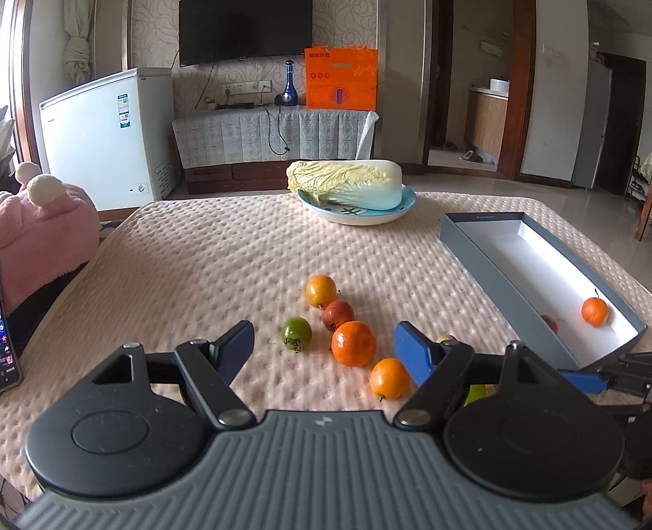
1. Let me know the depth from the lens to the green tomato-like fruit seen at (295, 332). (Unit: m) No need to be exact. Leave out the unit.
0.26
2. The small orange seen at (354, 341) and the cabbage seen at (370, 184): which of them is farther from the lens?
cabbage
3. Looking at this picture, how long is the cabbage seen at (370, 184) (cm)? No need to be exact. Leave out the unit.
19
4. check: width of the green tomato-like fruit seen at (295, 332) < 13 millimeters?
No.
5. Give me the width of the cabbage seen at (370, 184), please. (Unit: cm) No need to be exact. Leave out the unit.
7
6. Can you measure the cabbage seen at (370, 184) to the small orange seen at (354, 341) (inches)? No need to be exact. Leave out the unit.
12
